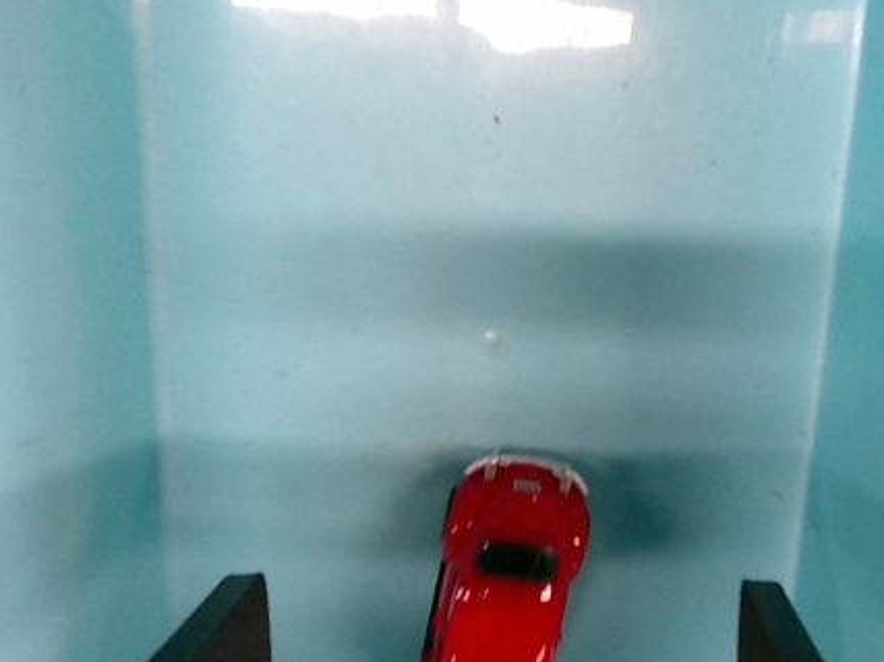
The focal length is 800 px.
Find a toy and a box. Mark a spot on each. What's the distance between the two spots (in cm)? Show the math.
Toy: at (514, 522), depth ≈ 23.6 cm
Box: at (355, 152), depth ≈ 25.0 cm
Offset in the image plane ≈ 12.3 cm
Depth offset = 25.0 - 23.6 = 1.4 cm
Total distance = √(offset in the image plane² + depth offset²) = √(12.3² + 1.4²) = 12.4 cm
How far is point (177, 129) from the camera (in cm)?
24.5
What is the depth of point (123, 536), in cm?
24.7
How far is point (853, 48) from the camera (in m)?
0.252
